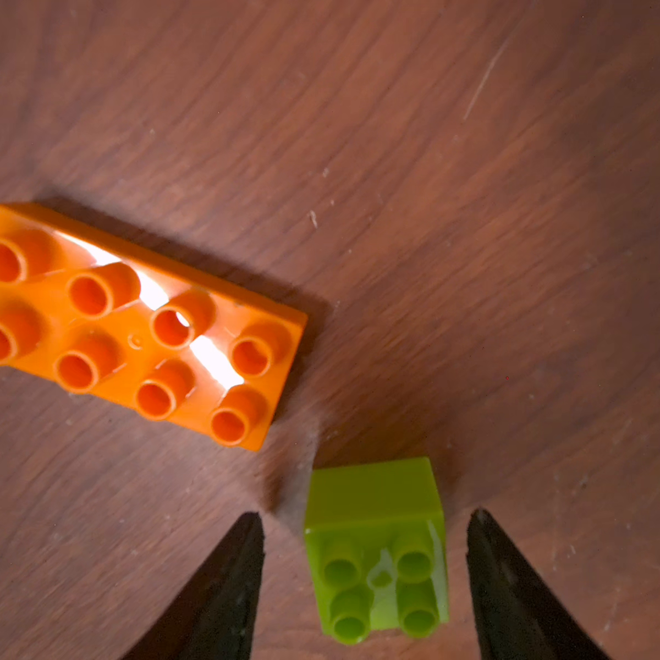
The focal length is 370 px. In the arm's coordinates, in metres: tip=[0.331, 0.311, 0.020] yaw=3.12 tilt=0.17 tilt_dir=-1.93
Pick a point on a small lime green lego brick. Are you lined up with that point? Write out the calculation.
Small lime green lego brick: at (375, 549)
Spot straight below the gripper: (370, 534)
Offset right in the picture ≈ 0.001 m
Offset up in the picture ≈ 0.004 m
Picture right, in the arm's axes = (cos(yaw), sin(yaw)) = (cos(3.12), sin(3.12)) = (-1.000, 0.022)
Picture up, in the arm's axes = (-sin(yaw), cos(yaw)) = (-0.022, -1.000)
Move = offset right · picture right + offset up · picture up = 0.001 · (-1.000, 0.022) + 0.004 · (-0.022, -1.000) = (-0.001, -0.004) m
New position = tip + move = (0.331, 0.311) + (-0.001, -0.004) = (0.330, 0.307) m
Distance to move = √((-0.001)² + (-0.004)²) = 0.004 m
Lined up (within 0.02 m)? 0.004 < 0.02, so yes
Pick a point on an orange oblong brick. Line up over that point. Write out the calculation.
Orange oblong brick: at (131, 325)
Spot straight below the gripper: (370, 534)
Offset right in the picture ≈ -0.052 m
Offset up in the picture ≈ 0.052 m
Picture right, in the arm's axes = (cos(yaw), sin(yaw)) = (cos(3.12), sin(3.12)) = (-1.000, 0.022)
Picture up, in the arm's axes = (-sin(yaw), cos(yaw)) = (-0.022, -1.000)
Move = offset right · picture right + offset up · picture up = -0.052 · (-1.000, 0.022) + 0.052 · (-0.022, -1.000) = (0.051, -0.053) m
New position = tip + move = (0.331, 0.311) + (0.051, -0.053) = (0.382, 0.258) m
Distance to move = √(0.051² + (-0.053)²) = 0.074 m
Already lined up (within 0.02 m)? 0.074 ≥ 0.02, so no
